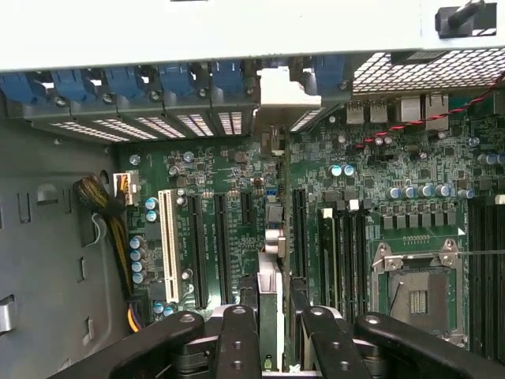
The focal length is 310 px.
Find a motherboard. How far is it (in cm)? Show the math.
Position in the image: (381, 216)
Edge pixels: (129, 230), (498, 230)
Apparent size = 498 - 129 = 369 px
Physical size ≈ 29.9 cm
Distance = focal length × physical size / apparent size = 310 × 29.9 / 369 = 25.1 cm
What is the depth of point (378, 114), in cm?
22.8
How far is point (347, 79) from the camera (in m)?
0.132
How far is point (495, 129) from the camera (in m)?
0.250
